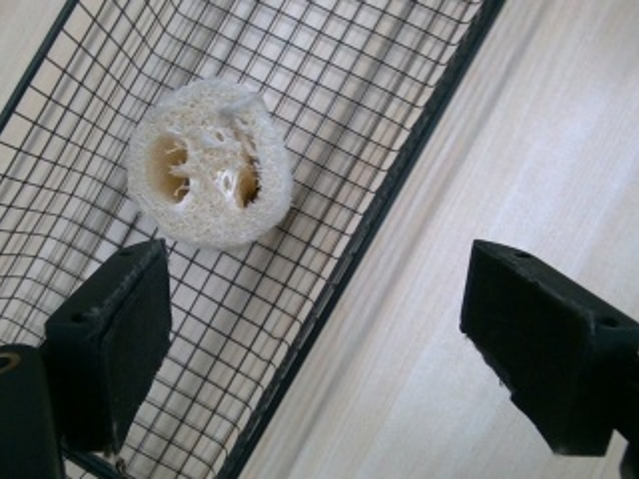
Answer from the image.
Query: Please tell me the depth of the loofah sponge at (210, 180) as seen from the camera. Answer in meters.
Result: Approx. 0.157 m
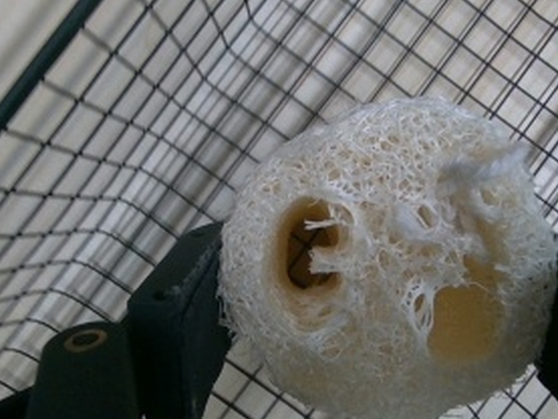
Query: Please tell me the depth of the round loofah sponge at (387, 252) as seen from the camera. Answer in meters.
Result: Approx. 0.065 m
